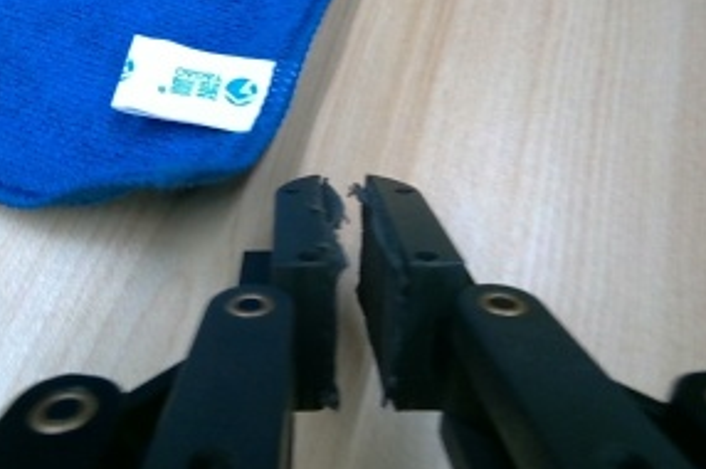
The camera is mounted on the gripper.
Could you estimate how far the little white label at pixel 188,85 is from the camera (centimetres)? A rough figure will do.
Somewhere near 13 centimetres.
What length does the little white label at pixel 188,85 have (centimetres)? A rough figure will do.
That's around 4 centimetres.
